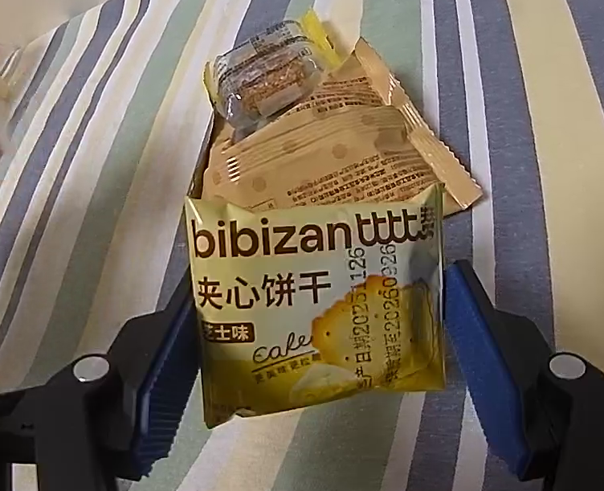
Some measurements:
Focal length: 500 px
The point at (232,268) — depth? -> 10.2 centimetres.
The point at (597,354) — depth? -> 12.0 centimetres.
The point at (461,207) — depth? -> 16.6 centimetres.
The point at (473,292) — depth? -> 10.1 centimetres.
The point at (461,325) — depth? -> 10.2 centimetres.
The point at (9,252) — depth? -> 27.3 centimetres.
